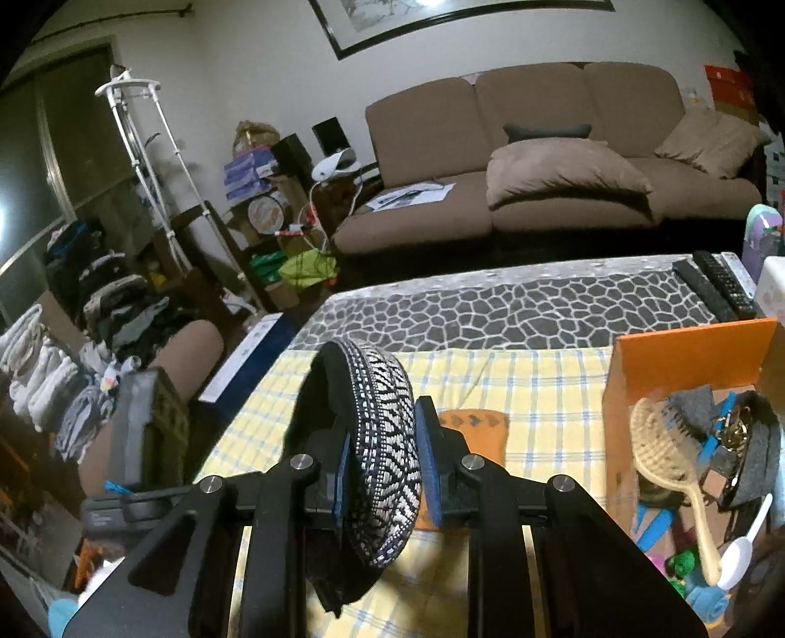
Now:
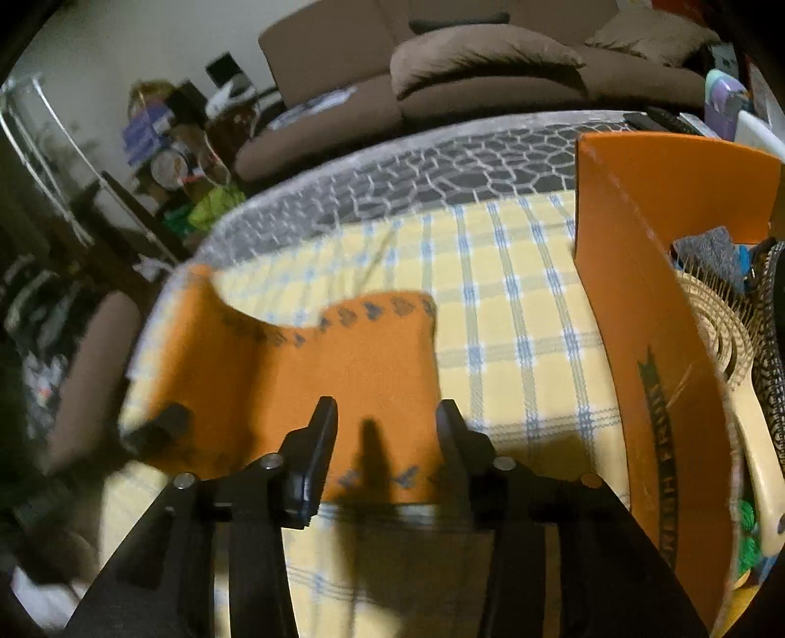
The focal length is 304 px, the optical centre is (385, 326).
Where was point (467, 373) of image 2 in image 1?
[523, 466]
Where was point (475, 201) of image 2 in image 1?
[547, 348]
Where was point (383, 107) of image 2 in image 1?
[476, 214]
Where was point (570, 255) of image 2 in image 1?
[600, 400]
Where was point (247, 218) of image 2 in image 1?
[361, 308]
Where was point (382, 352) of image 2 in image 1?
[478, 448]
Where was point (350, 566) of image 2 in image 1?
[433, 571]
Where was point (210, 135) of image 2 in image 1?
[314, 199]
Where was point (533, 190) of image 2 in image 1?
[588, 343]
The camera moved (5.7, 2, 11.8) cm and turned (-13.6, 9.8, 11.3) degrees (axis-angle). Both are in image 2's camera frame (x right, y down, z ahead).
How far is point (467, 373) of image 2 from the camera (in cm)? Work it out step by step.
Match in image 1: (523, 466)
Lens distortion: too large to triangulate
Depth by eye ≈ 16.6 cm
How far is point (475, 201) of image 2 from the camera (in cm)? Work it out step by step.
Match in image 1: (547, 348)
Lens distortion: too large to triangulate
Depth by eye ≈ 24.7 cm
